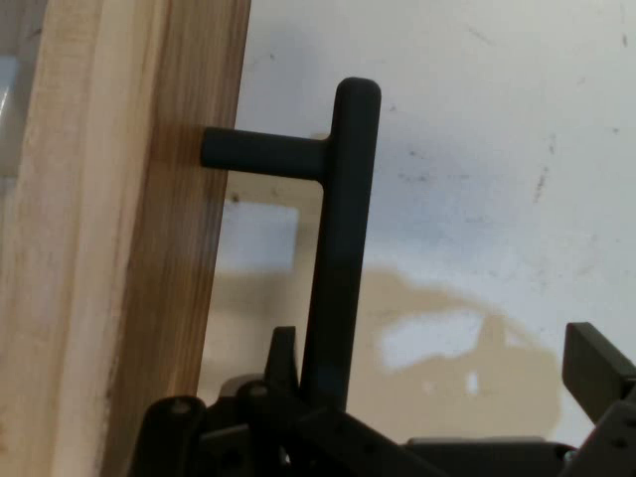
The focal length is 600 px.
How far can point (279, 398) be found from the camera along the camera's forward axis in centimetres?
12.4

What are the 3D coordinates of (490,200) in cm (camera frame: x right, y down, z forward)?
(7.4, -1.6, 25.9)

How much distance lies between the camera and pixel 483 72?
0.265m

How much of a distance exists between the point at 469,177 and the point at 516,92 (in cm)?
4.3

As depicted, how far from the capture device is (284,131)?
26.5 centimetres

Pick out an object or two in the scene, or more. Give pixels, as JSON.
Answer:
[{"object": "handle", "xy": [344, 247]}]

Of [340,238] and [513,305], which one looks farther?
[513,305]

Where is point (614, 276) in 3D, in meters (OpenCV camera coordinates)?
(0.124, 0.016, 0.254)

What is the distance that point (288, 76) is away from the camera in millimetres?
268

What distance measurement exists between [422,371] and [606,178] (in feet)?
0.373

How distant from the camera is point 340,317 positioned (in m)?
0.177

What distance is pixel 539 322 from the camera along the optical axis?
0.831 ft

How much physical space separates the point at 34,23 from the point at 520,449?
267mm

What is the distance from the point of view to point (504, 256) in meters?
0.257

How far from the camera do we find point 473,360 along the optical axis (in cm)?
25.3

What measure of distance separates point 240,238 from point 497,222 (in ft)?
0.362

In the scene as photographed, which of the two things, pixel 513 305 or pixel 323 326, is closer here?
pixel 323 326

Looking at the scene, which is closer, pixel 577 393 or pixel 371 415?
pixel 577 393
